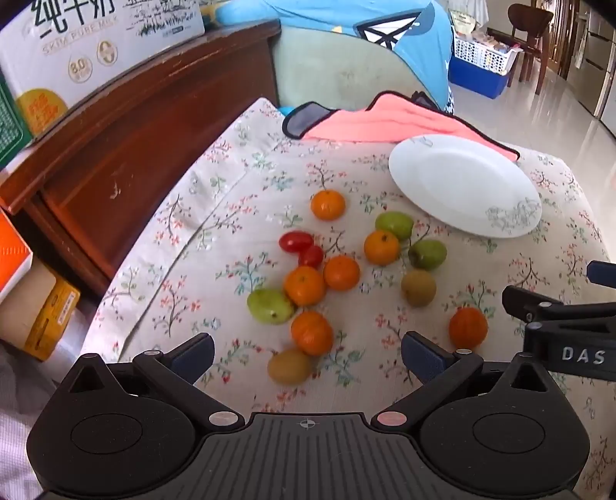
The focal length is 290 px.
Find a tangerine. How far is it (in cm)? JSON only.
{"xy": [341, 271], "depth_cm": 22.6}
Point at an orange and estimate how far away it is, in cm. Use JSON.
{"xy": [311, 330], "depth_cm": 19.3}
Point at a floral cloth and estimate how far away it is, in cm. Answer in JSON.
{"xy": [208, 247], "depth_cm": 28.4}
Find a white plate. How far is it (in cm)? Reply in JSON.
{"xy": [456, 179], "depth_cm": 31.1}
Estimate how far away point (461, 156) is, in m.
0.340
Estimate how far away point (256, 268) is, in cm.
25.9
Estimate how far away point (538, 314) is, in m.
0.111
